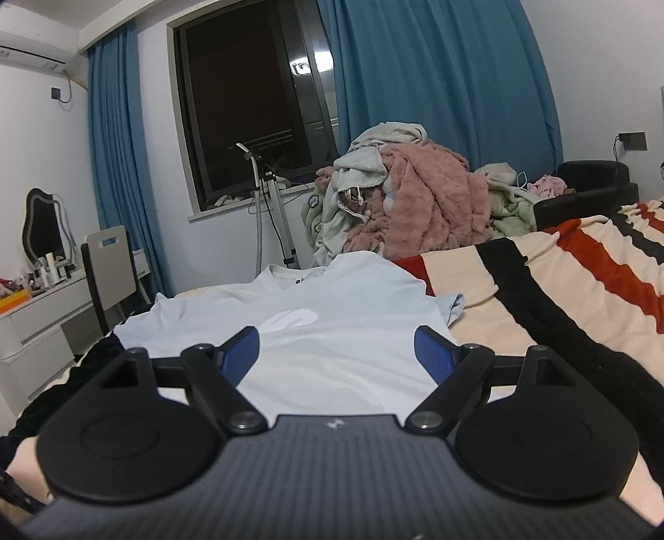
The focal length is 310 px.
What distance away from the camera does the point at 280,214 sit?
4.839ft

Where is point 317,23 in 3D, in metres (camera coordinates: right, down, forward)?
(-0.135, -1.534, 1.594)

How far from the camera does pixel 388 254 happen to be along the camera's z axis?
3.752 ft

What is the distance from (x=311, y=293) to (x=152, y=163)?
1.84 m

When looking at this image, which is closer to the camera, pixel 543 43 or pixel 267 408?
pixel 267 408

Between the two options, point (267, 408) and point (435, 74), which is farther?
point (435, 74)

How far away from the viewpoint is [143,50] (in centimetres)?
153.8

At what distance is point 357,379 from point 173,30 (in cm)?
248.3

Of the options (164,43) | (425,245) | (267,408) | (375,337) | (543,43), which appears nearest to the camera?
(267,408)

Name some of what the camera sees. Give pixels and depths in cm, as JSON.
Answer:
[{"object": "blanket", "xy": [560, 283], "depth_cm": 43.0}, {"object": "chair", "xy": [108, 274], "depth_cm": 115.5}, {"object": "T-shirt", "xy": [332, 328], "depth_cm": 43.5}]

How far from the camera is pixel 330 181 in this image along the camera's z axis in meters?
1.34

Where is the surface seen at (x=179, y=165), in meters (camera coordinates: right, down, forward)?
(-1.035, -0.602, 1.763)

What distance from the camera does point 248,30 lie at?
1612 mm

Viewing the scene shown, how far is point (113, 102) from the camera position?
150.8 cm

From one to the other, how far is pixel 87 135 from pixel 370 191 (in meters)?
2.07

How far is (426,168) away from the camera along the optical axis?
3.767 ft

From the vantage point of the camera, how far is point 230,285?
627 mm

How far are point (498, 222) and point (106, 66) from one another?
8.859ft
